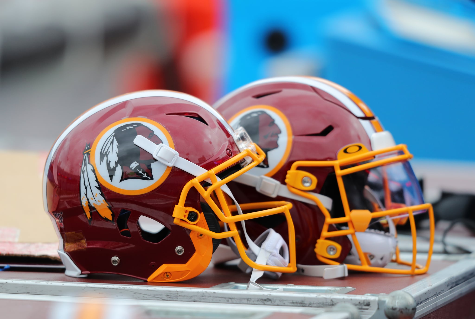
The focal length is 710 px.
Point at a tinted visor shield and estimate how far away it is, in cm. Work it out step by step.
Location: (383, 186)
Edges: (345, 187), (420, 187)
Size in pixels = 420 - 345 = 75 px
Physical size ~ 10.2 cm
Depth = focal length * physical size / size in pixels = 710 * 10.2 / 75 = 96.6 cm
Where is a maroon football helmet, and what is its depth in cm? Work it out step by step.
Location: (147, 187)
Edges: (45, 202), (261, 161)
Size in pixels = sqrt((261 - 45)**2 + (202 - 161)**2) = 220 px
Physical size ~ 26.4 cm
Depth = focal length * physical size / size in pixels = 710 * 26.4 / 220 = 85.2 cm
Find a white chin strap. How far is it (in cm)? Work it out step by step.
Location: (197, 170)
Edges: (137, 135), (284, 266)
Size in pixels = sqrt((284 - 137)**2 + (266 - 135)**2) = 197 px
Physical size ~ 23.5 cm
Depth = focal length * physical size / size in pixels = 710 * 23.5 / 197 = 84.7 cm
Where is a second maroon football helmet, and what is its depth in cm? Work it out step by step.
Location: (328, 173)
Edges: (251, 84), (409, 272)
Size in pixels = sqrt((409 - 251)**2 + (272 - 84)**2) = 246 px
Physical size ~ 32.6 cm
Depth = focal length * physical size / size in pixels = 710 * 32.6 / 246 = 94.1 cm
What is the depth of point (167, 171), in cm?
83.1
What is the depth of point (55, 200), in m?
0.867
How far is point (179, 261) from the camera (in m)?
0.848
